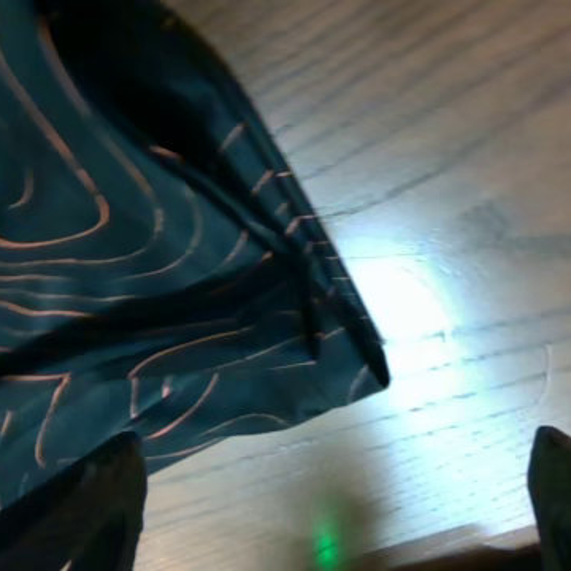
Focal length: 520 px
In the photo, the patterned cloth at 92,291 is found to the left of the gripper.
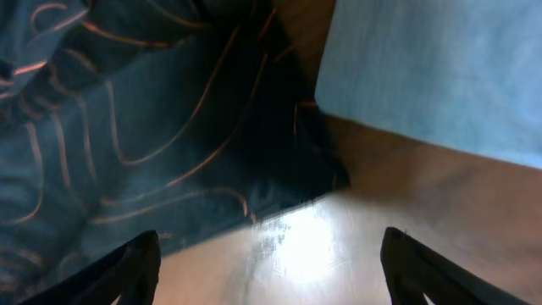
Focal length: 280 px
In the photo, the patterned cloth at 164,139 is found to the left of the gripper.
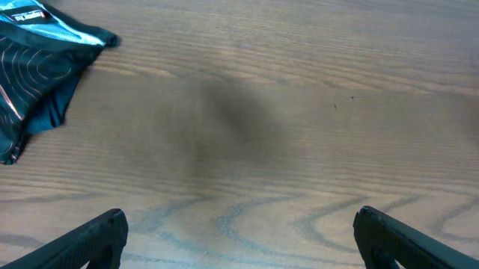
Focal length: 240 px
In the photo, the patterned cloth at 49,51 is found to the left of the gripper.
